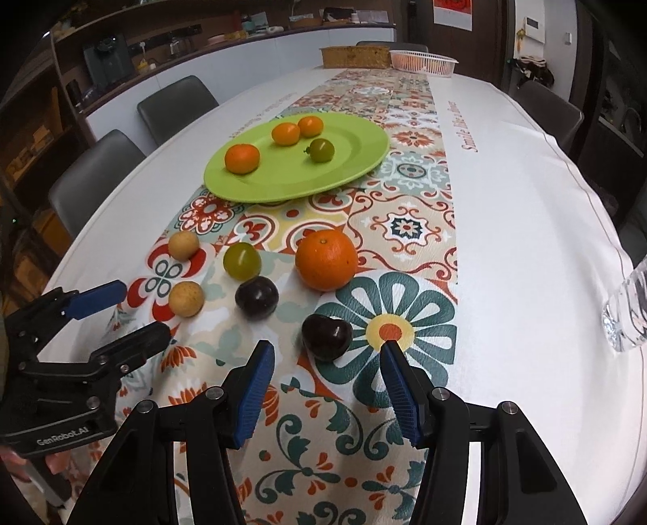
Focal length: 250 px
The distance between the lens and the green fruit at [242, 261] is 16.6 centimetres.
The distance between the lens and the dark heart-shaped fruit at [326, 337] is 12.9 centimetres.
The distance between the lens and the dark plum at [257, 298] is 14.8 centimetres.
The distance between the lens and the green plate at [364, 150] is 24.6 centimetres.
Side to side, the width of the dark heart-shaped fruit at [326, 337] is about 2.8 centimetres.
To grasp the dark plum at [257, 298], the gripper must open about 2.7 centimetres.
